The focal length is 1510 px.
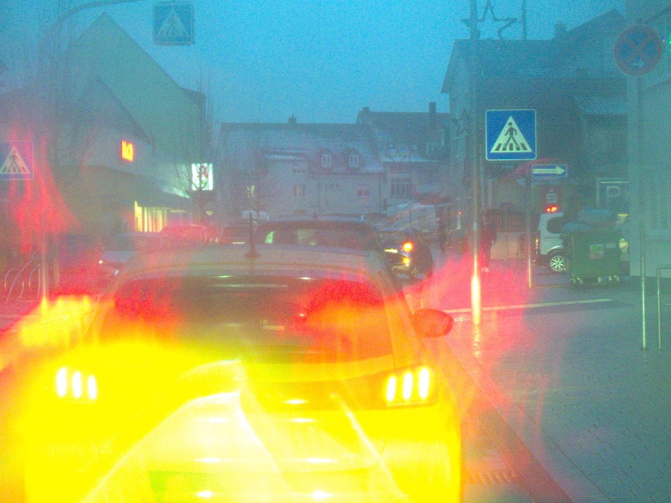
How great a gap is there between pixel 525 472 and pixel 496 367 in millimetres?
6475

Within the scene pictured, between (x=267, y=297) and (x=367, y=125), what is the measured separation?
16.7m

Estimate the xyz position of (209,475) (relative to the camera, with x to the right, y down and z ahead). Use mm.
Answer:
(-447, 793, 5353)

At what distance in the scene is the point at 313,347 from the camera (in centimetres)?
543

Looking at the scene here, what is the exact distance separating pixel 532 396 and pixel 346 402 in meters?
8.11

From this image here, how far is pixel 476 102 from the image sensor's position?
22.2 metres

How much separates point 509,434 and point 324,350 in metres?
5.85

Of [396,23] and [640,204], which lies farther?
[640,204]

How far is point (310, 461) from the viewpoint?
5.36 meters

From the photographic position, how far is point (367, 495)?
17.5ft

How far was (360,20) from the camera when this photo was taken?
2218 centimetres

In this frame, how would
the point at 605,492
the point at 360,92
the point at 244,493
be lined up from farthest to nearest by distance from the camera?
the point at 360,92
the point at 605,492
the point at 244,493

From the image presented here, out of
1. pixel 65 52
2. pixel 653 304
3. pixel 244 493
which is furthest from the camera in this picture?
pixel 65 52

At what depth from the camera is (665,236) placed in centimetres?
2805

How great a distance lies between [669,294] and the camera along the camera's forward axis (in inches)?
1073

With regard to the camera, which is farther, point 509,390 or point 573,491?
point 509,390

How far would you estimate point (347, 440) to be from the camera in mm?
5351

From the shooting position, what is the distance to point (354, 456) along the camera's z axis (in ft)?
17.7

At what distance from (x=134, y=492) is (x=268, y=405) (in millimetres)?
563

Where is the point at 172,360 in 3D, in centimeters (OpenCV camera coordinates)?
(-59, 39, 545)

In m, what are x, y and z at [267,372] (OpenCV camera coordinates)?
(-0.24, 0.43, 5.41)

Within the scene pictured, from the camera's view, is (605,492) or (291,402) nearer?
(291,402)

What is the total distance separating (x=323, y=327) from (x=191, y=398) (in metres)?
0.57
